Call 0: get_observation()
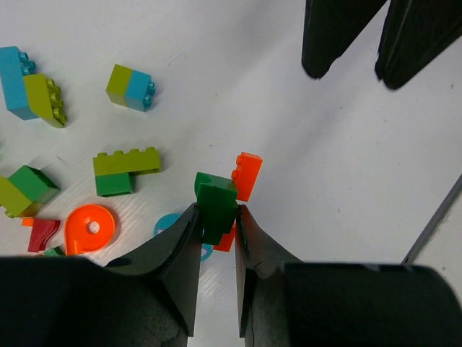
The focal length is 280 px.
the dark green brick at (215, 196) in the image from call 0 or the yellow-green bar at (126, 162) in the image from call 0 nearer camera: the dark green brick
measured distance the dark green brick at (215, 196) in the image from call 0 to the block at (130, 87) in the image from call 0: 21.1cm
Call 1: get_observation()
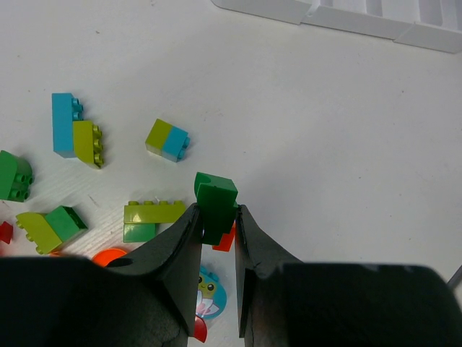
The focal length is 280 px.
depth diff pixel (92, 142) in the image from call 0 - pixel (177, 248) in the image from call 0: 22.1cm
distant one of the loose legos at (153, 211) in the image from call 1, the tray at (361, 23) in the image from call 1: the tray
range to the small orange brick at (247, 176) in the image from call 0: 14.3cm
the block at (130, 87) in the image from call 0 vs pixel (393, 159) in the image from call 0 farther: pixel (393, 159) in the image from call 0
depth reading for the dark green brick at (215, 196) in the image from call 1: 13.3cm
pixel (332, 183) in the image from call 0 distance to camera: 35.8cm
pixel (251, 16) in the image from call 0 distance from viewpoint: 36.7cm
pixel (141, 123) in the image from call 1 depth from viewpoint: 34.1cm
